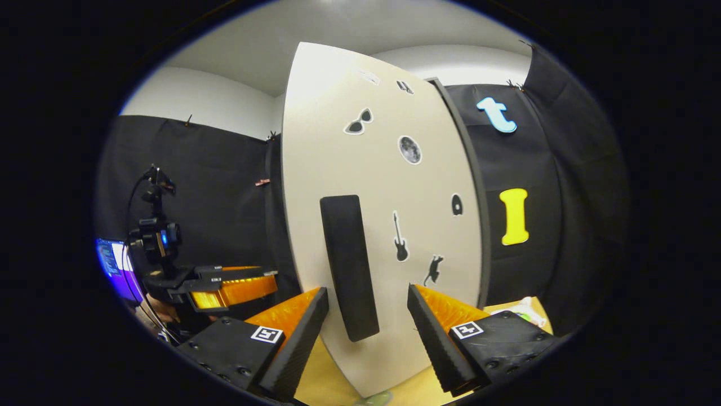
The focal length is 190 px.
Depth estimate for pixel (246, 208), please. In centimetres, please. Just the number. 109.8
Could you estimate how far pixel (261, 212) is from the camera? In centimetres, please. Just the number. 119.3
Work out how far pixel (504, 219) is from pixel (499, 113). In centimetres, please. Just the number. 69.3
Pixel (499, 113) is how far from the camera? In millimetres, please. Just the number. 680
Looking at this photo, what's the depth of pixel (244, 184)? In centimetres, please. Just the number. 110.9
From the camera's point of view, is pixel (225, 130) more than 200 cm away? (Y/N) N.
